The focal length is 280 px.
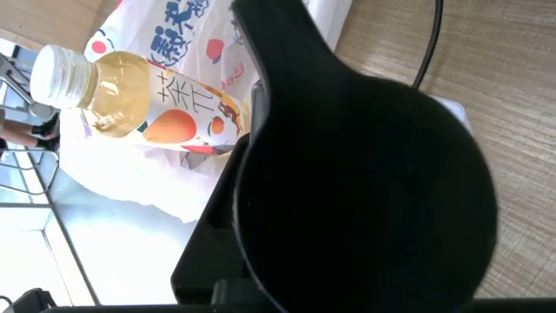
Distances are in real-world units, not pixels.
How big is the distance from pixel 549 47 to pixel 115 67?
0.307 m

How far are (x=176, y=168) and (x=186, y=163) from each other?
12mm

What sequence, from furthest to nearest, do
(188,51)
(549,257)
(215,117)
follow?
(188,51), (215,117), (549,257)

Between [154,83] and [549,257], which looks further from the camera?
[154,83]

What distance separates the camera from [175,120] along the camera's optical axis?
0.237 m

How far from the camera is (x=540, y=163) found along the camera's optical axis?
0.182 m

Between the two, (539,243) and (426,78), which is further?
(426,78)

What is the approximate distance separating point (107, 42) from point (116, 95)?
10.4 centimetres

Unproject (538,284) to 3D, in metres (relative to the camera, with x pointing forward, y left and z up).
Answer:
(0.171, -0.159, -0.078)

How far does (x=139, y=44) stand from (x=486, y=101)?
31.4 centimetres

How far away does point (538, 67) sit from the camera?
7.62 inches

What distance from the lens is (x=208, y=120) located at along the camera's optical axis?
0.264 meters

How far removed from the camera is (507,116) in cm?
19.6

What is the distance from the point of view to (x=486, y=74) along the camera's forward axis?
0.684 ft

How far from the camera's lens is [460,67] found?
0.219 m

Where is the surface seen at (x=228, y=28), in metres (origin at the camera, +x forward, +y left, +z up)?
(0.342, 0.058, 0.154)

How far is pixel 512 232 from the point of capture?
0.182 m

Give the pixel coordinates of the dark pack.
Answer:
(365, 174)
